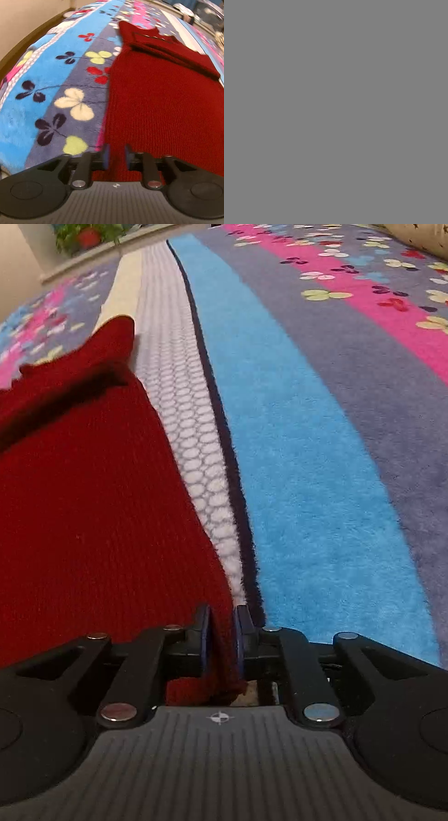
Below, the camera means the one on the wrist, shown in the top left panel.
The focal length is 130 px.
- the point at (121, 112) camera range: 0.224 m
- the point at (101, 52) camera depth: 0.324 m
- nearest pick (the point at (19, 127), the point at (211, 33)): the point at (19, 127)
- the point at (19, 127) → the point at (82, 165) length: 0.181 m
